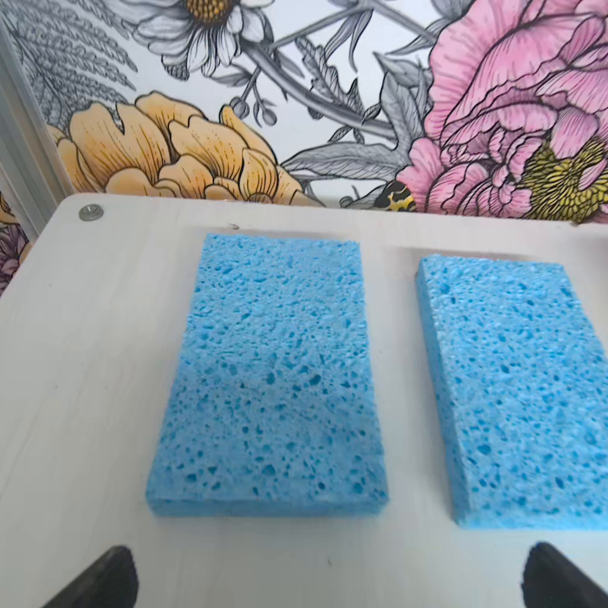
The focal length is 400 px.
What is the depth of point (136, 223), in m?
0.222
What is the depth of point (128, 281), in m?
0.196
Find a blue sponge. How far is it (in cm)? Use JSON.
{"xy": [550, 455], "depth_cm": 14.3}
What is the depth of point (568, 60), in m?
0.309
